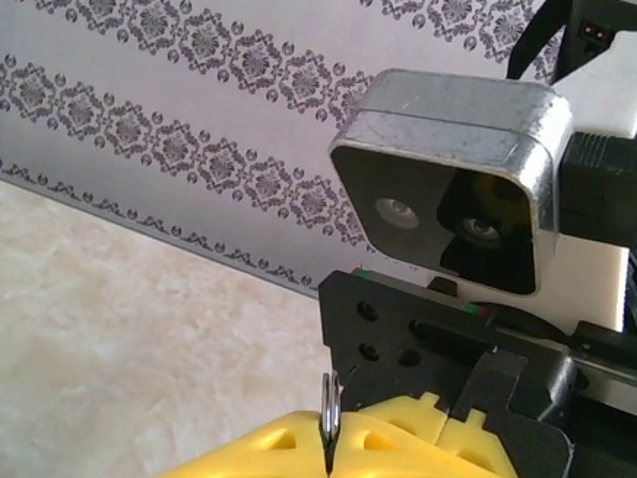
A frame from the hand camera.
Input: Is the spot at column 415, row 249 in excess of 300 mm from the lens?
Output: No
Input: Which sits in front relative to the camera, the spot at column 230, row 342 or the spot at column 145, row 95?
Output: The spot at column 230, row 342
Input: At what distance from the camera does the spot at column 206, row 339 appear, in mm? No need to be exact.
Output: 534 mm
